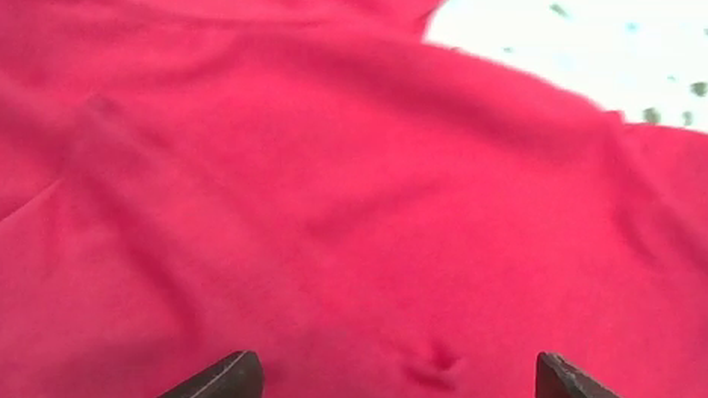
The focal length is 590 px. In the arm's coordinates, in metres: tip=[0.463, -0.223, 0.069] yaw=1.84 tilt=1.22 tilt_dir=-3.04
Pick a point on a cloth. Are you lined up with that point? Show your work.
Cloth: pixel (192, 173)
Spot straight below the gripper: (331, 395)
Gap right in the image ≈ -0.053 m
Gap up in the image ≈ 0.068 m
Image right, in the arm's axes = (cos(yaw), sin(yaw)) = (cos(1.84), sin(1.84)) = (-0.266, 0.964)
Image up, in the arm's axes = (-sin(yaw), cos(yaw)) = (-0.964, -0.266)
Move = gap right × image right + gap up × image up = -0.053 × (-0.266, 0.964) + 0.068 × (-0.964, -0.266) = (-0.051, -0.069) m
Goal = tip + move = (0.463, -0.223) + (-0.051, -0.069) = (0.412, -0.292) m
Length of the move = √((-0.051)² + (-0.069)²) = 0.086 m
Lined up (within 0.02 m)? 0.086 ≥ 0.02, so no
